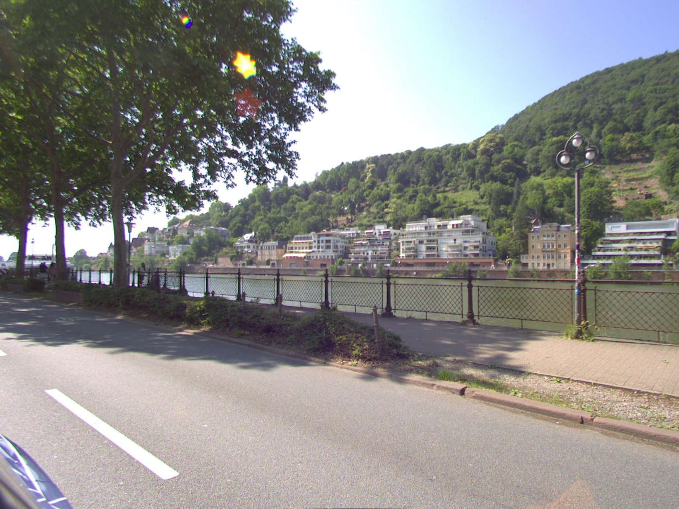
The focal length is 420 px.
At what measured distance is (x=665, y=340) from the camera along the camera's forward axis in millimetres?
7474

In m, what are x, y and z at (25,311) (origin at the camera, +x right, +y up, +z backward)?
(-10.58, -1.87, -14.81)

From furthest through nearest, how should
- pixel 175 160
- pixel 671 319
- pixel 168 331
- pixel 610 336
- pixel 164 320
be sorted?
pixel 175 160, pixel 164 320, pixel 168 331, pixel 610 336, pixel 671 319

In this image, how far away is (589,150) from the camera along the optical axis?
26.1 feet

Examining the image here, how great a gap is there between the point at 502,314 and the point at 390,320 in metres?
3.00

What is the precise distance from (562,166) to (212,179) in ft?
71.5

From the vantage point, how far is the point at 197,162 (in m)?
25.2

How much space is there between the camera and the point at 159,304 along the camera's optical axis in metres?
12.3

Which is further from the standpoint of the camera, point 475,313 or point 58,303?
point 58,303

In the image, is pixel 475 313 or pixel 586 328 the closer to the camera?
pixel 586 328

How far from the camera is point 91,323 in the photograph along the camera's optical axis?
12005mm

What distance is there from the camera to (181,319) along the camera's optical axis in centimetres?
1143

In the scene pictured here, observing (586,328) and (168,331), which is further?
(168,331)

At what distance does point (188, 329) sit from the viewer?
34.7 ft

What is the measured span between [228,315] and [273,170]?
1401cm

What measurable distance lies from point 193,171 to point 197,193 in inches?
130

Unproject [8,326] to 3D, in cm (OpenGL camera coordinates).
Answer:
(-818, -174, -1088)

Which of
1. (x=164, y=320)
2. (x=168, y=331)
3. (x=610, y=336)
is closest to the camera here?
(x=610, y=336)

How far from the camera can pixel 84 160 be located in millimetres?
29643

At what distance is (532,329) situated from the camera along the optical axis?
931 cm

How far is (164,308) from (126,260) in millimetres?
9834

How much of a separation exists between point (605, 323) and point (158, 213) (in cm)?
3281

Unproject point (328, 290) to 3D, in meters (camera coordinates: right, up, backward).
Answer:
(-0.34, -1.10, -13.49)
